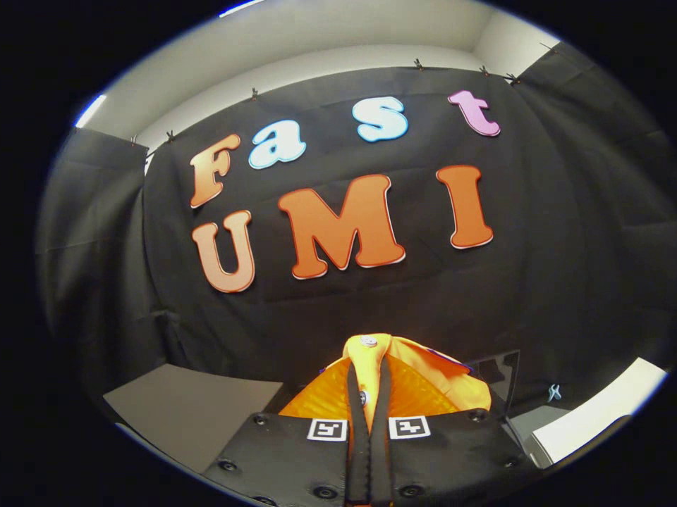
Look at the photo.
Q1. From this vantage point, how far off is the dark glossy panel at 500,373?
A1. Approx. 9.7 in.

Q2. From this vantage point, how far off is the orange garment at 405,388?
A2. Approx. 3.5 in.

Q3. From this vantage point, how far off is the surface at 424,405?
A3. Approx. 2.8 in.

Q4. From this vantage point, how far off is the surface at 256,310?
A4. Approx. 30.9 in.

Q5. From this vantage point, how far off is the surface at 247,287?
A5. Approx. 31.0 in.

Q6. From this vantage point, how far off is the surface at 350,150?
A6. Approx. 29.0 in.

